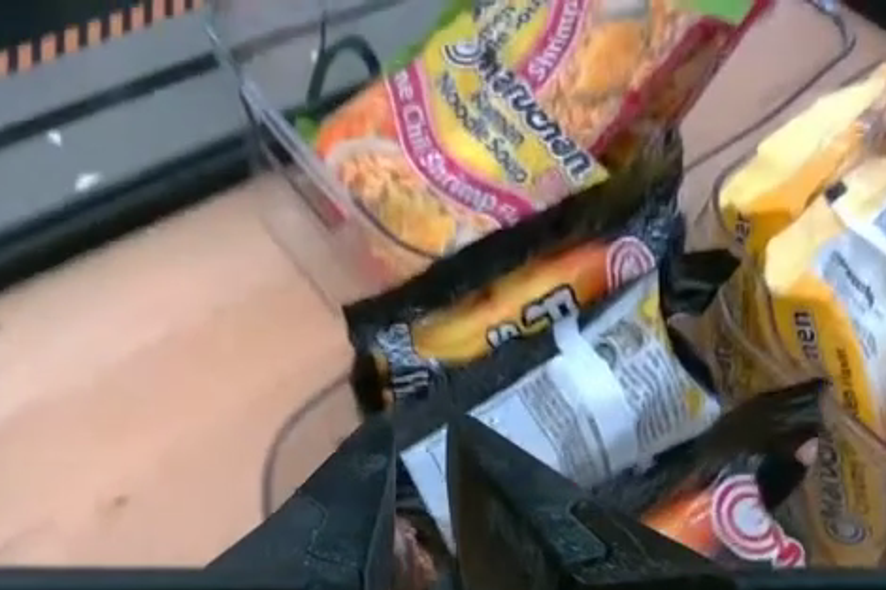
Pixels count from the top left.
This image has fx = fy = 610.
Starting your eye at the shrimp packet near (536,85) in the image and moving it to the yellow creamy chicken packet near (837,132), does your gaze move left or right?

right

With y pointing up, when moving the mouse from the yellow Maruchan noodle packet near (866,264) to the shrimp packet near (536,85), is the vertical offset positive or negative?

positive

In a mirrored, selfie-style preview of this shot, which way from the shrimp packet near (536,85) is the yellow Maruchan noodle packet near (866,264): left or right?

left

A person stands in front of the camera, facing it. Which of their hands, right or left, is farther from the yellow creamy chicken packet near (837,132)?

right

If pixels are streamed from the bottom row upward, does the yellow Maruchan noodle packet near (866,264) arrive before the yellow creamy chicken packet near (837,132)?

yes

